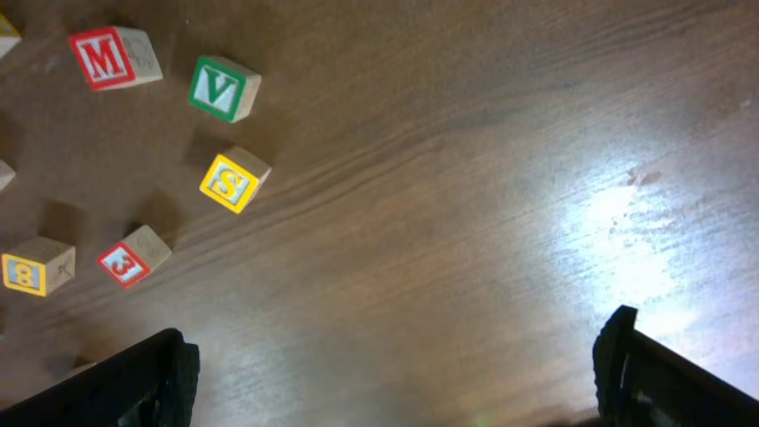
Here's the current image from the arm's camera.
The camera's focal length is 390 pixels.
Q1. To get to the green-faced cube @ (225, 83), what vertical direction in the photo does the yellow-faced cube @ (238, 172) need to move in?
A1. up

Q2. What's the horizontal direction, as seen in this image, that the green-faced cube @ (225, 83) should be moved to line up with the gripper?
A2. right

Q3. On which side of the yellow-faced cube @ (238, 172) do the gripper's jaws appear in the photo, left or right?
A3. right

